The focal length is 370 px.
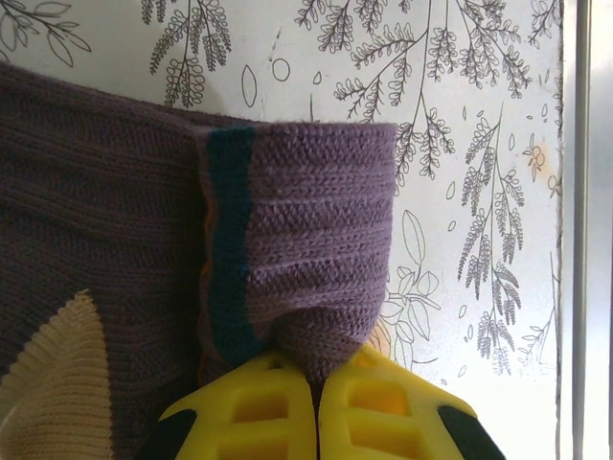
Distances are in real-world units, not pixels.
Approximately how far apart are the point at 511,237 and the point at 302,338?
118 mm

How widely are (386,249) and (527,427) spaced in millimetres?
150

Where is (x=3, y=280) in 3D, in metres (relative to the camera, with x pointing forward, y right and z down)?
(0.073, -0.061, 0.010)

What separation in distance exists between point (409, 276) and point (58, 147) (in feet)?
0.362

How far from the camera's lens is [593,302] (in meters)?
0.181

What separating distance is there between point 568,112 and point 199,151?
0.547ft

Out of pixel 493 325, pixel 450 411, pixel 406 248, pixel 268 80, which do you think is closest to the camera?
pixel 450 411

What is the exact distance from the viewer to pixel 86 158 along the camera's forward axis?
0.074 metres

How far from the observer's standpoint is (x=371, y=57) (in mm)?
121

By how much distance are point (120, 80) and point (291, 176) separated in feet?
0.199

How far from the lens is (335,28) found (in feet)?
0.377

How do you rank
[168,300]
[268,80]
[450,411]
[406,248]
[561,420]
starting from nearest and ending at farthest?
[450,411] < [168,300] < [268,80] < [406,248] < [561,420]

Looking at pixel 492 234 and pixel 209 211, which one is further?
pixel 492 234

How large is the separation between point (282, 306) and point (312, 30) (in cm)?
8.6

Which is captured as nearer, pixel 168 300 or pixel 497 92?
pixel 168 300

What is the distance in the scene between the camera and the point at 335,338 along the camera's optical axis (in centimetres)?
7.4

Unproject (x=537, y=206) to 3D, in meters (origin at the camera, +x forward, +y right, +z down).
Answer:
(0.159, 0.098, -0.010)

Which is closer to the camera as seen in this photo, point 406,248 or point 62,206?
point 62,206

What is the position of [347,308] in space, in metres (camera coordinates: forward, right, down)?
(0.074, 0.007, 0.015)

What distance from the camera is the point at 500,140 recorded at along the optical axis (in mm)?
146

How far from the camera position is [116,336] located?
0.079 m

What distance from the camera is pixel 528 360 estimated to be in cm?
16.5

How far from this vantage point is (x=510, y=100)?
5.78 inches
